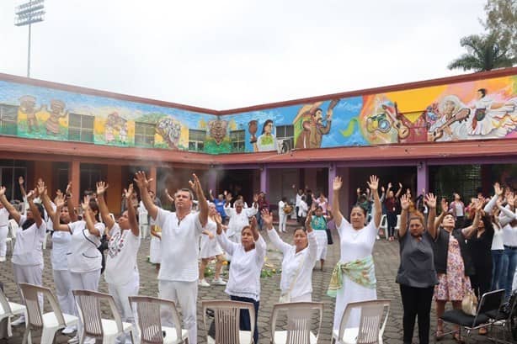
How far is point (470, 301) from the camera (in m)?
5.496
